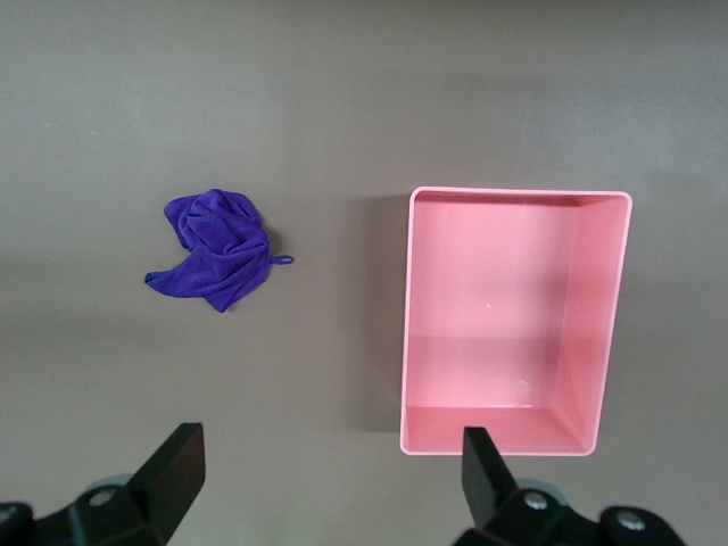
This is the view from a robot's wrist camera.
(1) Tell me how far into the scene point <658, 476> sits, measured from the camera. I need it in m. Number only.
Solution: 0.661
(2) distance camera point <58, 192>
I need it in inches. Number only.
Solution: 22.2
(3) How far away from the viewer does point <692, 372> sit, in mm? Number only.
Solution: 624
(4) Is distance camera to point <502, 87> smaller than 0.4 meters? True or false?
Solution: false
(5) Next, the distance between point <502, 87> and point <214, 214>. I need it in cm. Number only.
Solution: 38.4
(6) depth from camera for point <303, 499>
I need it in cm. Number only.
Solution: 66.7
